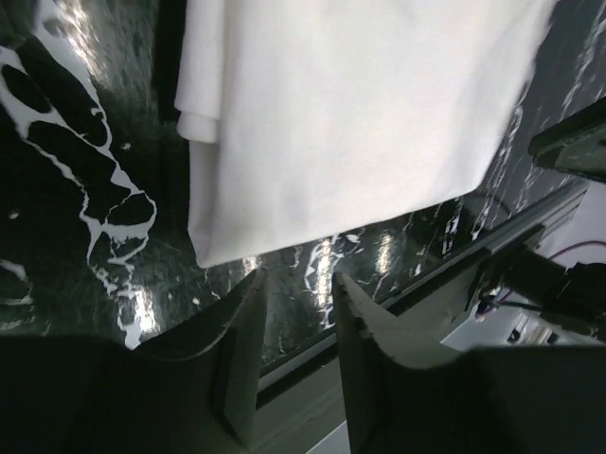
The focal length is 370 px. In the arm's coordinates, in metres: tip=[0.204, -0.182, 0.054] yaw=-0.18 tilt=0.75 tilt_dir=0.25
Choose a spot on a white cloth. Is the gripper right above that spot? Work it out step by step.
White cloth: at (354, 113)
Where the gripper would land: (272, 257)
Offset right in the image ≈ 0.036 m
Offset up in the image ≈ 0.057 m
Image right, in the arm's axes = (cos(yaw), sin(yaw)) = (cos(-0.18), sin(-0.18)) = (0.984, -0.179)
Image up, in the arm's axes = (-sin(yaw), cos(yaw)) = (0.179, 0.984)
Move = offset right * image right + offset up * image up = 0.036 * (0.984, -0.179) + 0.057 * (0.179, 0.984) = (0.046, 0.050) m
Goal = tip + move = (0.204, -0.182) + (0.046, 0.050) = (0.250, -0.132) m
Length of the move = sqrt(0.046^2 + 0.050^2) = 0.068 m
Lined up (within 0.02 m)? 0.068 >= 0.02, so no
